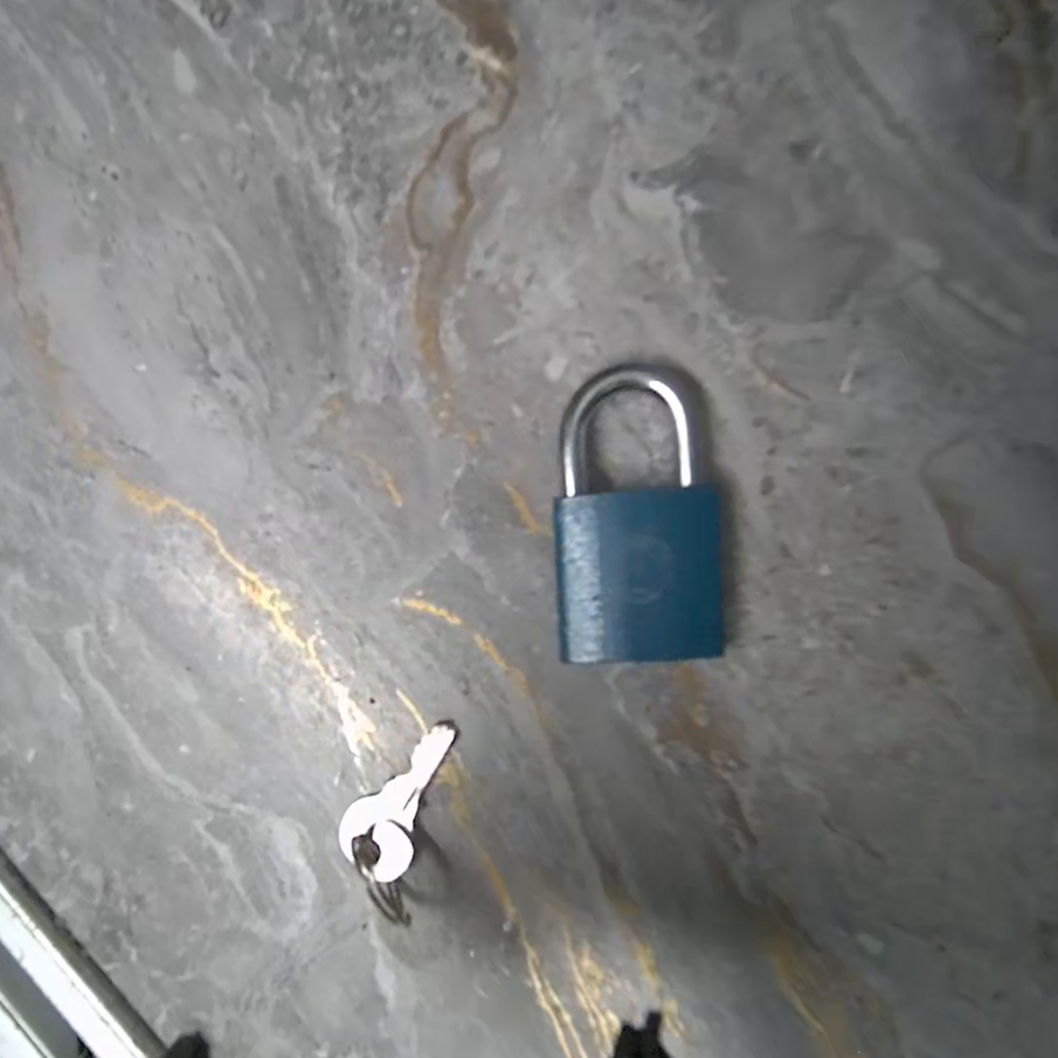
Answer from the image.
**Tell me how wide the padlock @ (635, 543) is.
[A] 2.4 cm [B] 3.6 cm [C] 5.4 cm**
A

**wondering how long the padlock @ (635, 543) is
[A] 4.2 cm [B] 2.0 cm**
A

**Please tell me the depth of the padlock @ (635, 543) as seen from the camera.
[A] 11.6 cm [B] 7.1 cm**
A

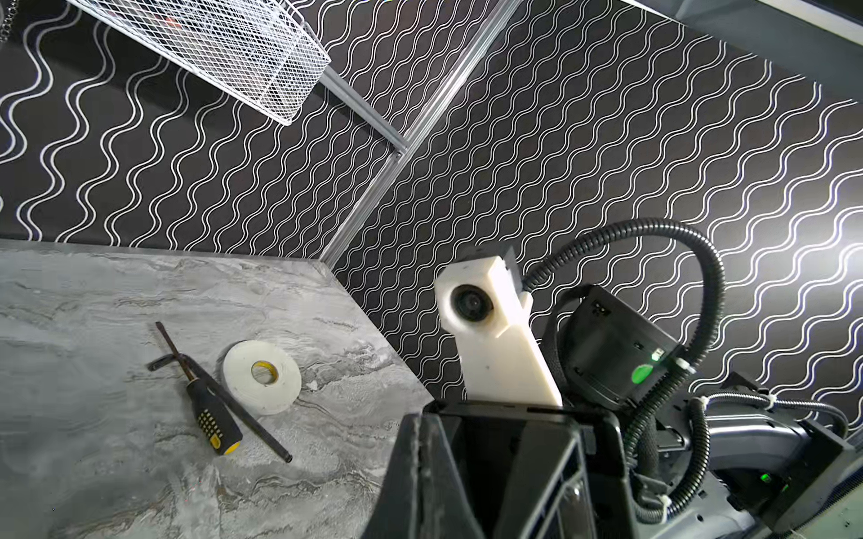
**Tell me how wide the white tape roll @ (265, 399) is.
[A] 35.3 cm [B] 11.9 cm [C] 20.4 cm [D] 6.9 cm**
B

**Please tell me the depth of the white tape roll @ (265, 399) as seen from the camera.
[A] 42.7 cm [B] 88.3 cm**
A

